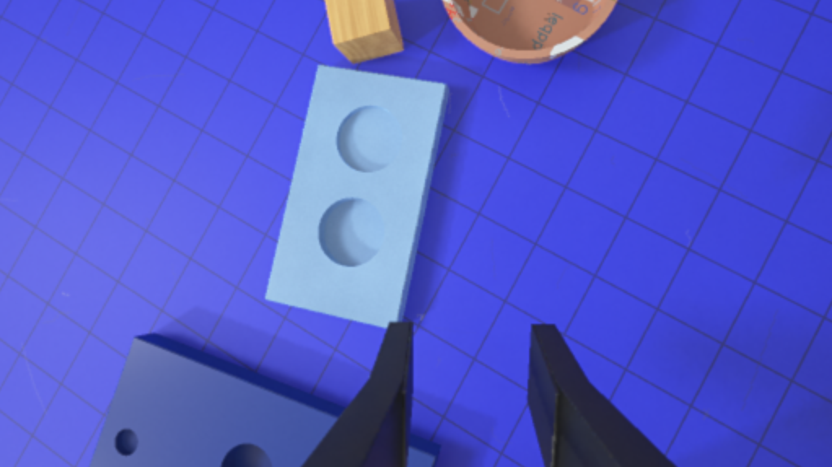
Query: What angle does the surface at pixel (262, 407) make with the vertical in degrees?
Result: approximately 90°
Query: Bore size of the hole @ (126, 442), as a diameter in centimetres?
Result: approximately 1 cm
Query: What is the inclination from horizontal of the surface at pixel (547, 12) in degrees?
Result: approximately 0°
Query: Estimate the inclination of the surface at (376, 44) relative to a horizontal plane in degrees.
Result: approximately 90°
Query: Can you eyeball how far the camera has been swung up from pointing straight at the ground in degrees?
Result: approximately 13°
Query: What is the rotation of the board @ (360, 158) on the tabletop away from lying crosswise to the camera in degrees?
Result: approximately 78°
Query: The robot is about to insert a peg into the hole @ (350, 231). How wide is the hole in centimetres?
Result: approximately 3 cm
